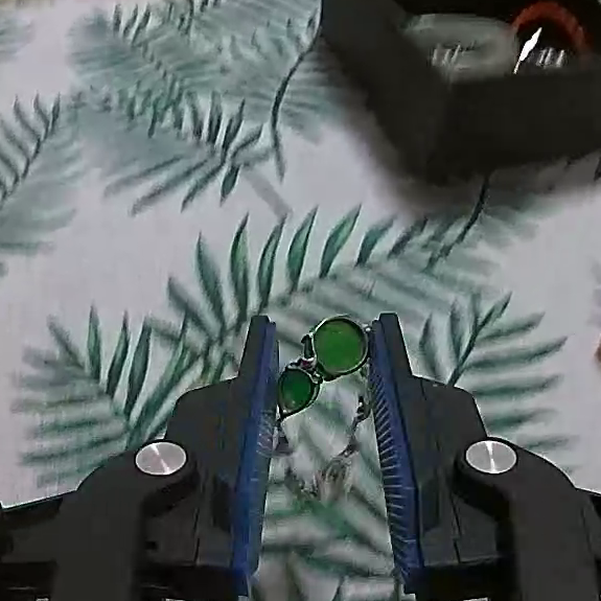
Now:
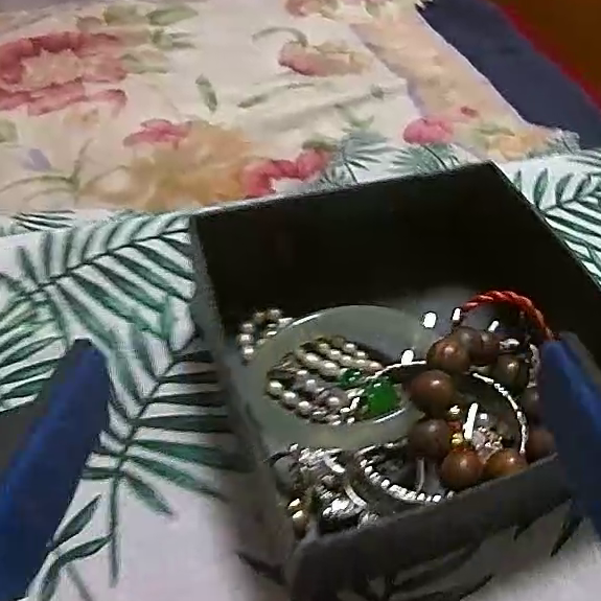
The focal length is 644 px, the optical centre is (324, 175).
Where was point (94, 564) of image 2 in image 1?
[264, 166]
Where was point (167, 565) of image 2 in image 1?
[323, 165]
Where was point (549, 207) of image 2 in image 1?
hidden
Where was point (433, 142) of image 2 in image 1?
hidden
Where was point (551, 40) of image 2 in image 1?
out of view
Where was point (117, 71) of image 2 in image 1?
out of view
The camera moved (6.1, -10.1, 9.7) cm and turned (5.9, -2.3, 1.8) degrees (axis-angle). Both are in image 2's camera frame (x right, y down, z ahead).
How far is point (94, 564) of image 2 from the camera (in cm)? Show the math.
In image 1: (264, 166)
Lens distortion: too large to triangulate
Depth ~ 17.0 cm
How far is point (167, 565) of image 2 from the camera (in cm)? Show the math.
In image 1: (323, 165)
Lens distortion: too large to triangulate
Depth ~ 17.4 cm
